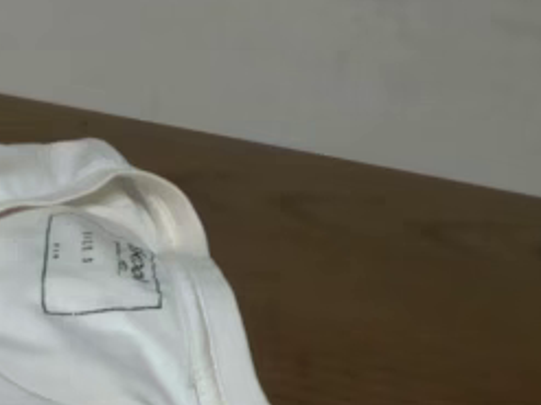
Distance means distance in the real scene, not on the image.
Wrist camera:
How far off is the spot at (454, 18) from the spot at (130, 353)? Around 17.6 inches.
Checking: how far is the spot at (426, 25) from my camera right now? 22.9 inches.
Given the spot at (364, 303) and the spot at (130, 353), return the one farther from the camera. The spot at (364, 303) lies farther out.
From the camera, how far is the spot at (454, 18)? 22.8 inches, roughly.
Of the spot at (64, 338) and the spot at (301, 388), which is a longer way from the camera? It's the spot at (301, 388).
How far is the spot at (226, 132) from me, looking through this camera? Approximately 24.5 inches.
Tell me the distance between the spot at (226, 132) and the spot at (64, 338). approx 16.4 inches
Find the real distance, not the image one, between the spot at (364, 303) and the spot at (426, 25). I'd say 10.0 inches.
